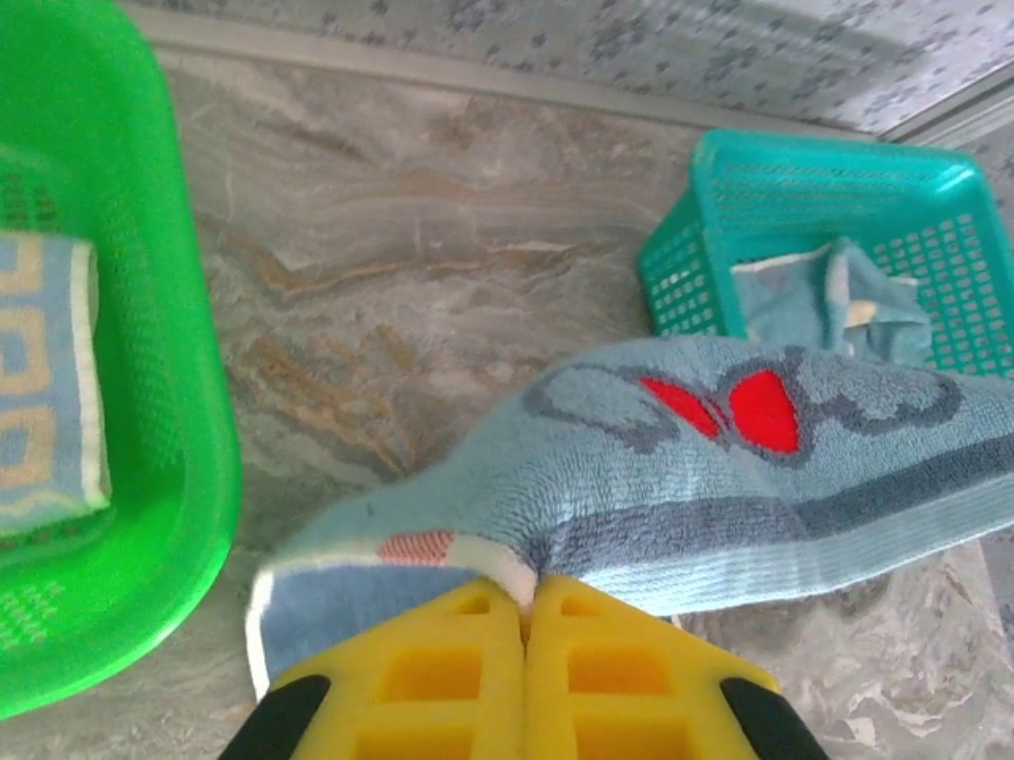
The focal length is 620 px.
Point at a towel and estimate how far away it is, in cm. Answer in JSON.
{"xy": [54, 482], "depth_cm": 23.2}
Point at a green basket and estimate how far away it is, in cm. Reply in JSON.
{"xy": [89, 151], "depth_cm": 26.8}
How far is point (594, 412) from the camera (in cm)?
13.6
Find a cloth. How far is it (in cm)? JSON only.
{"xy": [677, 474], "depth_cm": 13.1}
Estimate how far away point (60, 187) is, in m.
0.290
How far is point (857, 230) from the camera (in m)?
0.568
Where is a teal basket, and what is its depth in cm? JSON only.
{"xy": [769, 197], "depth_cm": 45.1}
